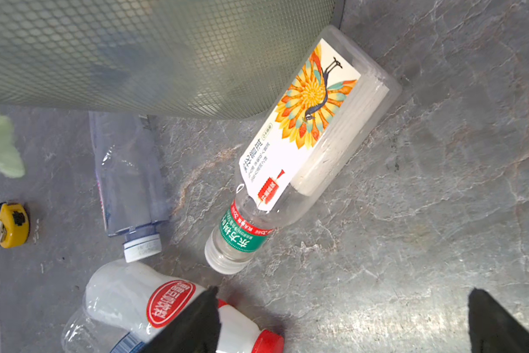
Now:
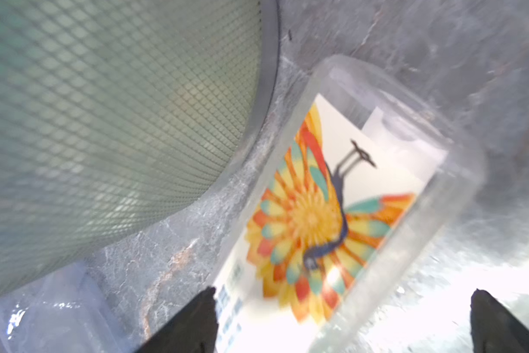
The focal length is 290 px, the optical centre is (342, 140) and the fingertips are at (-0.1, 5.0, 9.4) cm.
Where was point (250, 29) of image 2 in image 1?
[321, 22]
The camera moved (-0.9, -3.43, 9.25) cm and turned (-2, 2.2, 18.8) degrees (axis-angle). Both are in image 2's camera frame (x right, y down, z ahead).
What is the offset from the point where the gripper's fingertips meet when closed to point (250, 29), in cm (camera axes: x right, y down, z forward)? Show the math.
Same point in image 1: (321, 22)
Lens distortion: small, but non-square pixels can throw off triangulation
Depth ≈ 13.9 cm
Right of the camera ≈ -4.4 cm
Down from the camera ≈ -5.0 cm
From the fingertips = (right, down, depth) - fingertips = (-4.4, -5.0, 13.9) - (-0.1, 5.0, 9.4) = (-4.3, -10.0, 4.5) cm
Between the fingers? no
